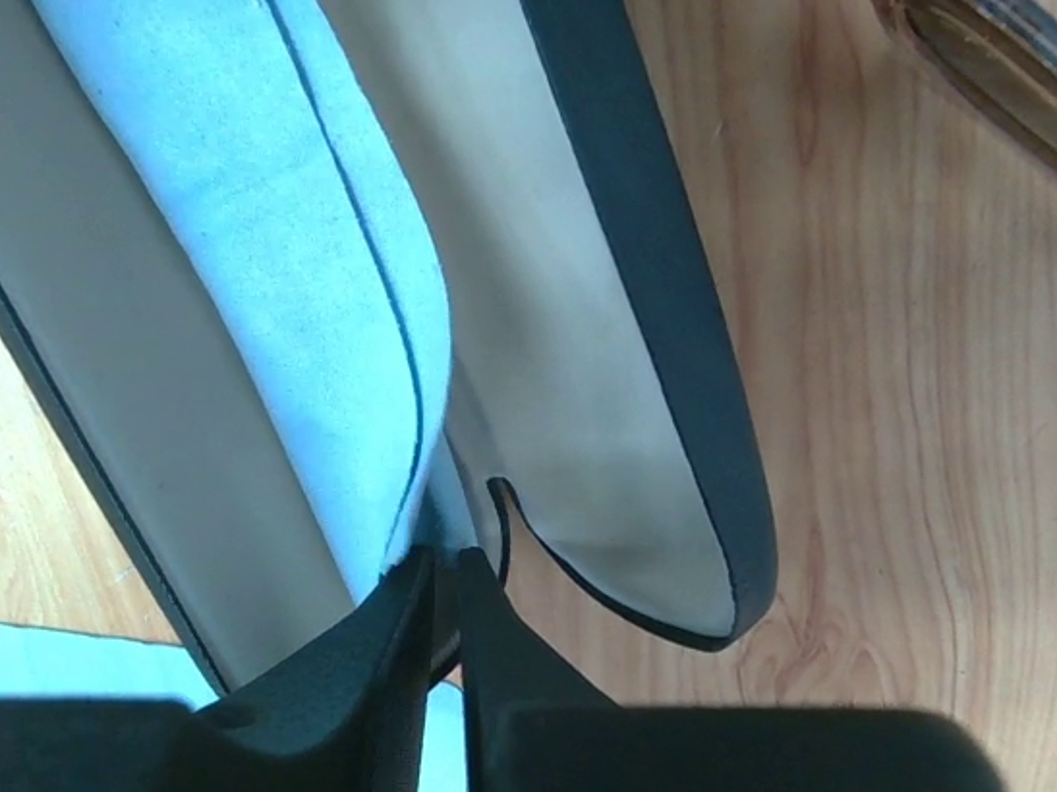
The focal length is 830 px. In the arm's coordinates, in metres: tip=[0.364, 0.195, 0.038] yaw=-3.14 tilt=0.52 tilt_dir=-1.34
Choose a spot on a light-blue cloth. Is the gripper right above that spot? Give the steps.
Light-blue cloth: at (221, 87)
Where the gripper would land: (460, 524)
Gap right in the image ≈ -0.034 m
Gap up in the image ≈ 0.079 m
Image right, in the arm's axes = (cos(yaw), sin(yaw)) = (cos(-3.14), sin(-3.14)) = (-1.000, -0.002)
Image up, in the arm's axes = (-sin(yaw), cos(yaw)) = (0.002, -1.000)
Move = gap right * image right + gap up * image up = -0.034 * (-1.000, -0.002) + 0.079 * (0.002, -1.000) = (0.034, -0.079) m
Goal = tip + move = (0.364, 0.195) + (0.034, -0.079) = (0.398, 0.116) m
Distance to move = sqrt(0.034^2 + (-0.079)^2) = 0.086 m
Lined up (within 0.02 m)? 0.086 >= 0.02, so no
